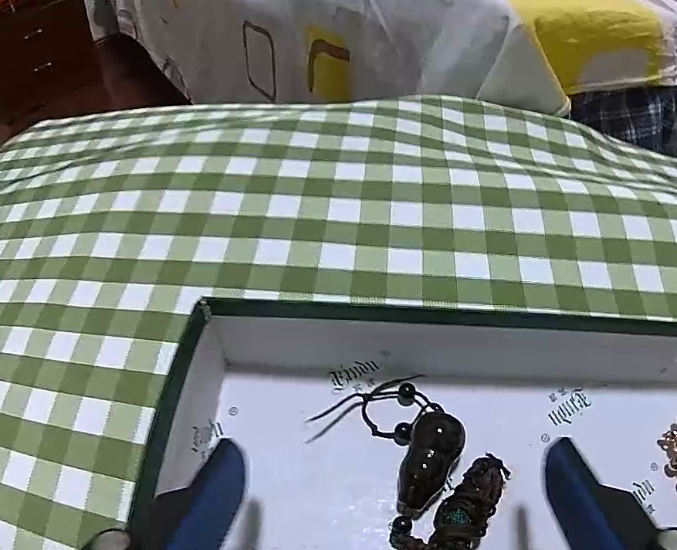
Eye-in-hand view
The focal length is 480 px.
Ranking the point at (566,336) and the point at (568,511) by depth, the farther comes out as the point at (566,336).
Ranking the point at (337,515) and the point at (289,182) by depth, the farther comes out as the point at (289,182).
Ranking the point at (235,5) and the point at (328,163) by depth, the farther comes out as the point at (235,5).
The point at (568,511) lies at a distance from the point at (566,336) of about 7.2 cm.
